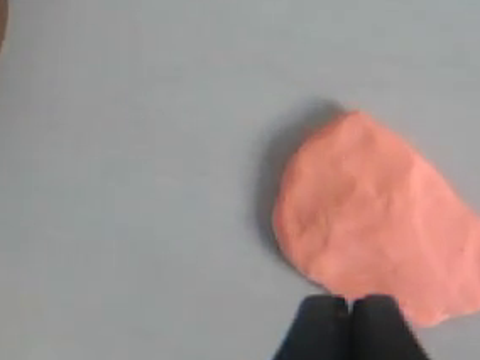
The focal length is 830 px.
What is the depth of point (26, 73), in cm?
26.1
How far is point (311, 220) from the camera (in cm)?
24.3
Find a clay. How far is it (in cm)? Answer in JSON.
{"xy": [369, 222], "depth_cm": 23.9}
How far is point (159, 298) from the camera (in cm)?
25.5
